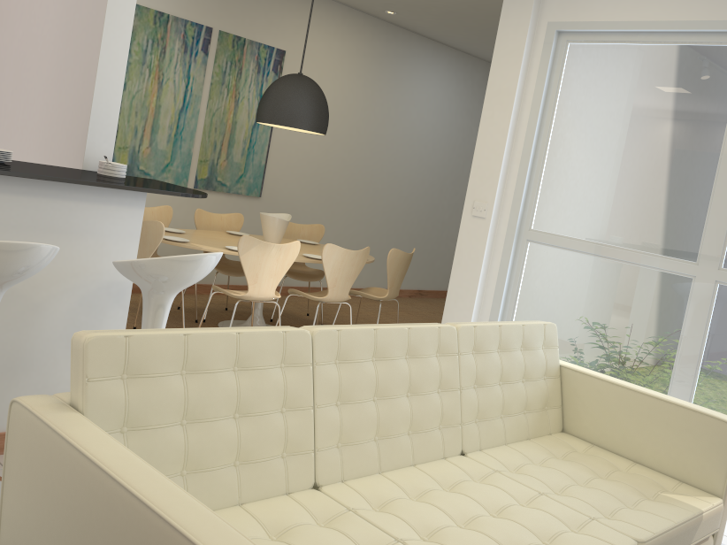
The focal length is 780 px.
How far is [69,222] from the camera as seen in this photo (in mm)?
3330

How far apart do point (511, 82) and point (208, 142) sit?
10.4 ft

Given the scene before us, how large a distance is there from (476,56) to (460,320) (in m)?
5.38

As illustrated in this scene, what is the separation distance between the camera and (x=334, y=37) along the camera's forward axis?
826 centimetres

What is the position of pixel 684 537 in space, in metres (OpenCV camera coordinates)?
(1.14, 0.94, 2.85)

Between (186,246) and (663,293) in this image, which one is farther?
(186,246)

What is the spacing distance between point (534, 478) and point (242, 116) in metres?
5.49

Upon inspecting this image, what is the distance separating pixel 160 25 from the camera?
677 centimetres

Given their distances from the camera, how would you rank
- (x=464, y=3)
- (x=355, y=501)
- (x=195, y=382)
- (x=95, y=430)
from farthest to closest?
(x=464, y=3) > (x=355, y=501) > (x=195, y=382) > (x=95, y=430)

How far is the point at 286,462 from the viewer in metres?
2.41

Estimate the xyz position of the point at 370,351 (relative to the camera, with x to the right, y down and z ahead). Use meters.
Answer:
(0.02, 0.27, 2.72)

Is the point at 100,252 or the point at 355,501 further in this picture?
the point at 100,252

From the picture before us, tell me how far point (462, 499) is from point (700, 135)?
3140 mm

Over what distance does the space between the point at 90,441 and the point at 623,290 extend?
4.01 meters

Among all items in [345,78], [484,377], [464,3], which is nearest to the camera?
[484,377]

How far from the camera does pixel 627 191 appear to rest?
16.6 feet

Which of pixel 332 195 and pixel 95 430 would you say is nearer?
pixel 95 430

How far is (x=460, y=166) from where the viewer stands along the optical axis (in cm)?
1030

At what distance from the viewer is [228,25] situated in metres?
7.29

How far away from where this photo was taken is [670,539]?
2.75m

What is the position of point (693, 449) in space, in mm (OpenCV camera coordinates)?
(1340, 718, 3243)

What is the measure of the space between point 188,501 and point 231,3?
21.3 feet

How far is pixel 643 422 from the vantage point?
3386 mm
